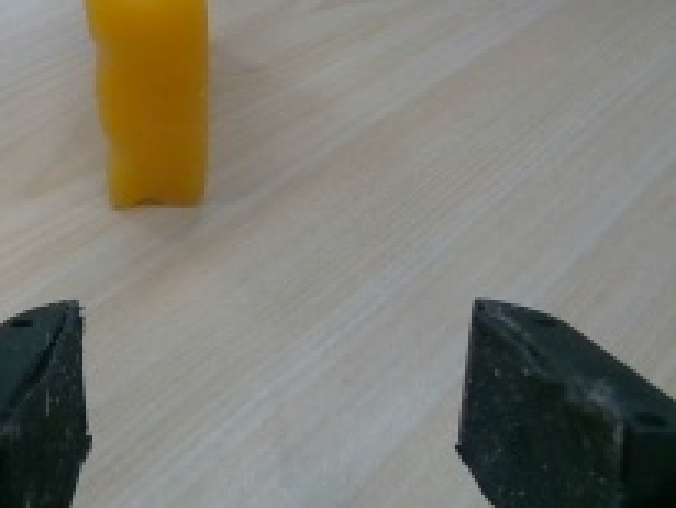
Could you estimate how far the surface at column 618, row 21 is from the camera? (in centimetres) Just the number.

35.2

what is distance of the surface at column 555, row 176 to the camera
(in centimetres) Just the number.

25.5

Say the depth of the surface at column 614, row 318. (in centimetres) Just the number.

20.8

